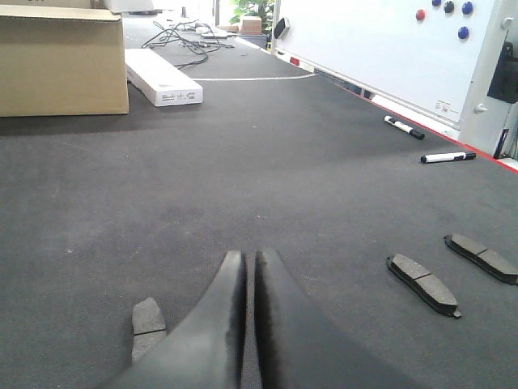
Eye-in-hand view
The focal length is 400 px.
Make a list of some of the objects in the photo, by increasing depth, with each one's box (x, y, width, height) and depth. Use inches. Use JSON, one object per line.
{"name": "black and white marker", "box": [420, 152, 56, 12], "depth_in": 36.2}
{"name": "cardboard box", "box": [0, 5, 129, 112], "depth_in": 36.6}
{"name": "round blue magnet", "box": [458, 27, 11, 13], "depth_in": 40.0}
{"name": "black and white marker", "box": [384, 116, 41, 24], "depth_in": 41.9}
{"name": "round red magnet", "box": [416, 9, 10, 12], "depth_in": 45.1}
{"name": "long white box", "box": [125, 49, 78, 58], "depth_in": 45.7}
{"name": "whiteboard", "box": [276, 0, 224, 123], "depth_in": 45.7}
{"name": "black cable", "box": [142, 20, 93, 49], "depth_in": 84.5}

